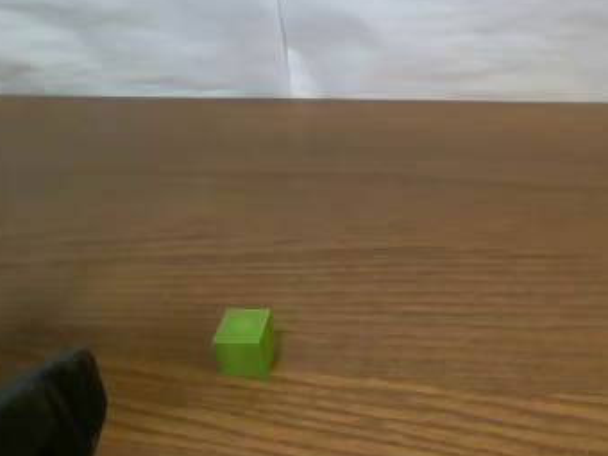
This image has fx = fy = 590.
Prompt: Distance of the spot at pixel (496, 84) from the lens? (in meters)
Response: 0.598 meters

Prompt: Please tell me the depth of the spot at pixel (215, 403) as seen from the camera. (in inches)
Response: 12.9 inches

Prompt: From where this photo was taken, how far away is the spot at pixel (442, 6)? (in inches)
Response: 22.4 inches

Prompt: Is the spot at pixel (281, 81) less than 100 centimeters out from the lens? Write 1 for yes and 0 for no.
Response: 1

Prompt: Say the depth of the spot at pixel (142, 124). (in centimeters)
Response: 66.3 centimeters

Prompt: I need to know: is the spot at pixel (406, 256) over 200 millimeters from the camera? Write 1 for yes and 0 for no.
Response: 1

